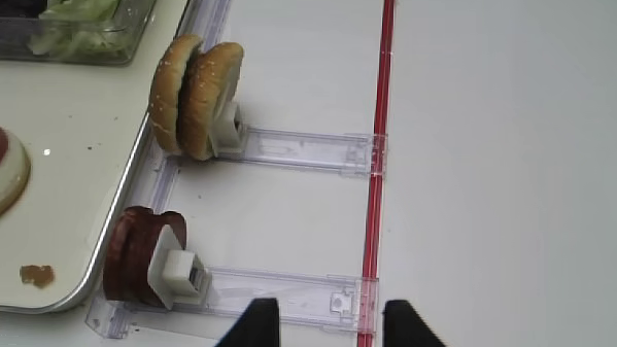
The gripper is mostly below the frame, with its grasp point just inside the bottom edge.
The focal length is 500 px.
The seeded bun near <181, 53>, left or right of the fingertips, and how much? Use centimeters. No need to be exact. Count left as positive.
+10
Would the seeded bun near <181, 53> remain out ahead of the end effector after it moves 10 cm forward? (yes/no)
yes
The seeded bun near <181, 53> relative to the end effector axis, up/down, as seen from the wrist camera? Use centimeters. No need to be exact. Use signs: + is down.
-4
